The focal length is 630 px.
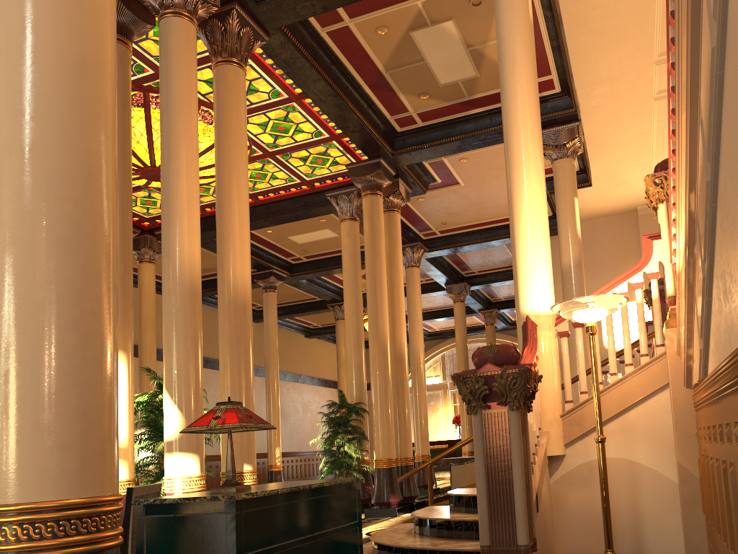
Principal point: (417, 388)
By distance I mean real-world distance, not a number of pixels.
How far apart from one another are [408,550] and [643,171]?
10.9 m

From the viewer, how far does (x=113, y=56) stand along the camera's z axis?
1933mm

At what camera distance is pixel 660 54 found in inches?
347

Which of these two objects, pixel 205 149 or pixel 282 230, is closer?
pixel 205 149

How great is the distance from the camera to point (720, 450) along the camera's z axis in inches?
140

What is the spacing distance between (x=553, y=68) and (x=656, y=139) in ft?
11.7

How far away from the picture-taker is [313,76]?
808 cm

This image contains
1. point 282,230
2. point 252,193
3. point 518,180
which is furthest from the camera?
point 282,230

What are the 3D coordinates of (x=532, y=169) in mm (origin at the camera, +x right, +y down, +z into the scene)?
(989, -1958, 5593)

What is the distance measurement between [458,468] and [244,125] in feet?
27.9

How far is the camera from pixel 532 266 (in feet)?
18.0

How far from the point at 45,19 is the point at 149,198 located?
11.4 meters

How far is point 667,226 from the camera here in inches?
203

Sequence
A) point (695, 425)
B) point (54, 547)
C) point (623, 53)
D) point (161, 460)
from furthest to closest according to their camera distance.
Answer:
point (623, 53) > point (161, 460) > point (695, 425) > point (54, 547)

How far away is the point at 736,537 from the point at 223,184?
5936 mm

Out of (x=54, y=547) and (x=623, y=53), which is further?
(x=623, y=53)

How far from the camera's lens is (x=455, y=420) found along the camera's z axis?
80.4ft

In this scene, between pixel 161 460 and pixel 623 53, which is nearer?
pixel 161 460

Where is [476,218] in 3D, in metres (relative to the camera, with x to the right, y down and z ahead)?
(1.26, -3.89, 14.30)

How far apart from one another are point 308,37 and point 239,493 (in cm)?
689

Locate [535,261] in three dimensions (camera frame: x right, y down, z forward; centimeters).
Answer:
(102, -112, 550)

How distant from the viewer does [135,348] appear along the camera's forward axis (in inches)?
655

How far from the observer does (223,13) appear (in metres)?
6.72
